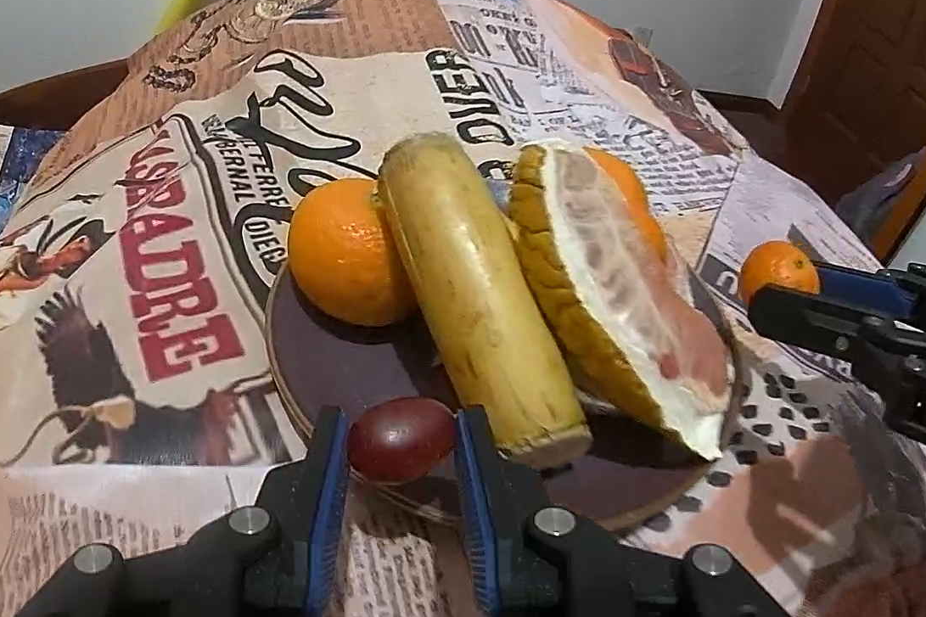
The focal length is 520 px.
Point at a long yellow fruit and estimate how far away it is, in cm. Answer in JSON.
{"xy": [500, 353], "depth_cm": 14.2}
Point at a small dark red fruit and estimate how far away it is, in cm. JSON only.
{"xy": [396, 441], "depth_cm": 11.3}
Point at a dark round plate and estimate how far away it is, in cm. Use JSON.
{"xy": [632, 472], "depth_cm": 15.6}
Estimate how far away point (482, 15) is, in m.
0.472
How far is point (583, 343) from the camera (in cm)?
13.9
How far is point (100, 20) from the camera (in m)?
1.048
